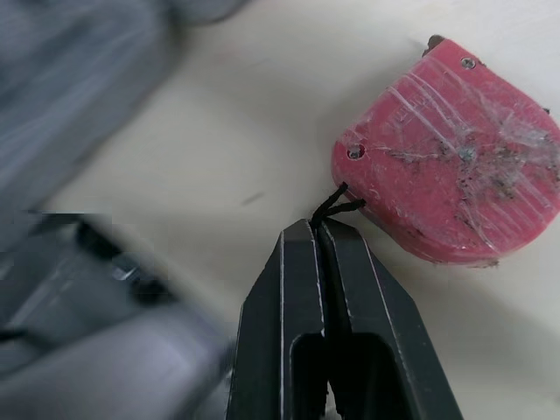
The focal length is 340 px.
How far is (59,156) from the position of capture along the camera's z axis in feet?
0.34

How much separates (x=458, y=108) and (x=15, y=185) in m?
0.12

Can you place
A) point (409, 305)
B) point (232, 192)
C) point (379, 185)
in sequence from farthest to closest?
1. point (232, 192)
2. point (379, 185)
3. point (409, 305)

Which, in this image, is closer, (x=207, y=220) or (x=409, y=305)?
(x=409, y=305)

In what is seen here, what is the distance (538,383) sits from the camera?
0.270 ft

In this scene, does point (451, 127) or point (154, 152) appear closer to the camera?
point (451, 127)

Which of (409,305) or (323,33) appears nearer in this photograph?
(409,305)

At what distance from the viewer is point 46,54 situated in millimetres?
116

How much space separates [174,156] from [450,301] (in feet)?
0.30

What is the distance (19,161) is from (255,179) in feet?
0.23

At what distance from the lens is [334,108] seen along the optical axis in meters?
0.11

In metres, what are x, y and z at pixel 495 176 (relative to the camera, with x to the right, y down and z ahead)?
(0.053, -0.009, 0.085)

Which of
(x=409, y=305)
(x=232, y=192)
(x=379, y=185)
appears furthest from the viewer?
(x=232, y=192)

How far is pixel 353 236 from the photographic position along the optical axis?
83 millimetres

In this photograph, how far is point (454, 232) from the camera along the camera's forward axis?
0.270ft

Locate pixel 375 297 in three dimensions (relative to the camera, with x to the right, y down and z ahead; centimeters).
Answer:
(1.7, 1.6, 6.1)

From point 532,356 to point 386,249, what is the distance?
4.3 cm

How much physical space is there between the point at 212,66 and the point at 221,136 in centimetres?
2.9

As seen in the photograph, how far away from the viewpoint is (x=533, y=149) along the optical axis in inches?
3.40

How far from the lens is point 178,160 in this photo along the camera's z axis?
0.370ft

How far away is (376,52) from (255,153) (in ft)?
0.19

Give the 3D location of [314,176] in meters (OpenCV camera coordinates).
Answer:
(0.010, -0.010, 0.105)

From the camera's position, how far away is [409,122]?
91mm
